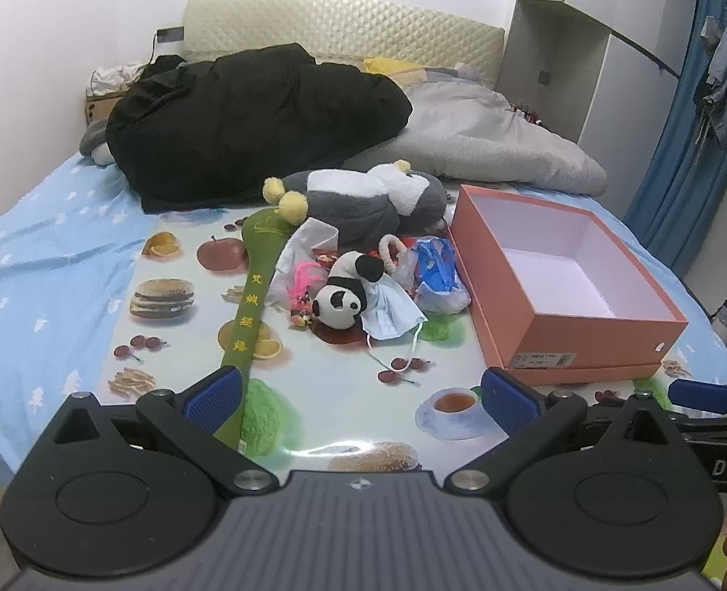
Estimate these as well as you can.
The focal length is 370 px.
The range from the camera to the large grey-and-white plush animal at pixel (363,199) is 56.1 centimetres.
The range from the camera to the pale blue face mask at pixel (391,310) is 49.4 centimetres.
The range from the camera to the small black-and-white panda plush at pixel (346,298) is 44.0 centimetres.
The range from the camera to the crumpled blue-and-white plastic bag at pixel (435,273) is 52.7 centimetres.
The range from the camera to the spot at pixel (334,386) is 40.1 centimetres.
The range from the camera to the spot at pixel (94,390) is 32.5 centimetres.
